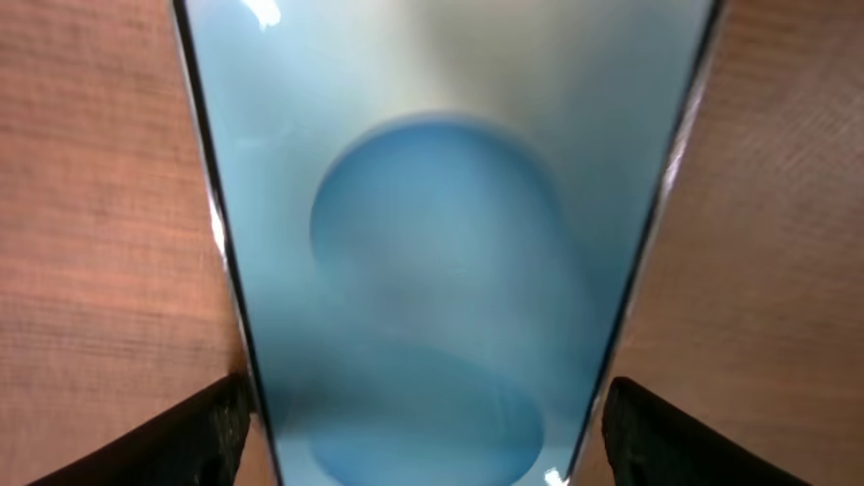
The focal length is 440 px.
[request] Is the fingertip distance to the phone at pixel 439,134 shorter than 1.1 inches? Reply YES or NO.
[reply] NO.
